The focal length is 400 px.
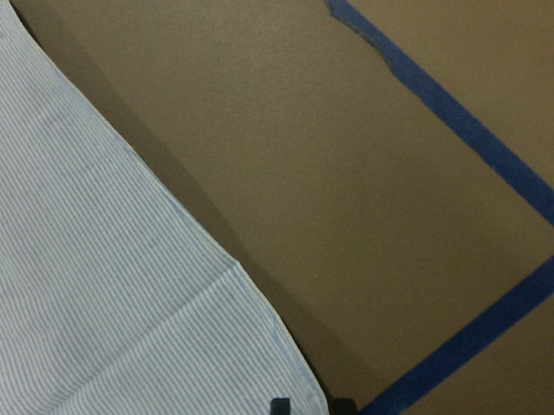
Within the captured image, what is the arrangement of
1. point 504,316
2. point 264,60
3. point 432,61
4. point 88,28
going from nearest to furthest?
point 504,316
point 432,61
point 264,60
point 88,28

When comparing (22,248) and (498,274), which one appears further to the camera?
(22,248)

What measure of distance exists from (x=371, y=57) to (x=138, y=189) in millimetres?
127

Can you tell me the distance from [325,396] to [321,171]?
0.309 ft

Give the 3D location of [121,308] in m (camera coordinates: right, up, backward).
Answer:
(-0.074, -0.048, -0.189)

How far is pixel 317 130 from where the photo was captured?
181mm

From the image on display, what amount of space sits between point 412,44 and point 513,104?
0.161ft

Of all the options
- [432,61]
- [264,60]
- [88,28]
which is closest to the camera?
[432,61]

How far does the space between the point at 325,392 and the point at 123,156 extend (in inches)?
5.79

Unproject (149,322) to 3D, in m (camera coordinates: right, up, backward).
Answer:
(-0.059, -0.053, -0.184)

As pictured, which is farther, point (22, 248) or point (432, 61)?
point (22, 248)

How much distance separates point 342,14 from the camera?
7.34 inches

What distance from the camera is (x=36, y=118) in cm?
22.0

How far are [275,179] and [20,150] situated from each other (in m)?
0.146

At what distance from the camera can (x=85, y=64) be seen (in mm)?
220

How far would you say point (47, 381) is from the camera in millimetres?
189

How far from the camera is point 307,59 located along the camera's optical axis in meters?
0.188

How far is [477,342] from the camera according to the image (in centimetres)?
15.3

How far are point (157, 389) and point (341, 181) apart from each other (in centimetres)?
12.2

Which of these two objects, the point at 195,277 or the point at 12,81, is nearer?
the point at 195,277

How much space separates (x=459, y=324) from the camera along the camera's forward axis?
0.155 m

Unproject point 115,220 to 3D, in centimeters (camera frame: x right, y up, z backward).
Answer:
(-8.1, -0.7, -19.9)

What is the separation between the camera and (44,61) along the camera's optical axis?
0.225 metres
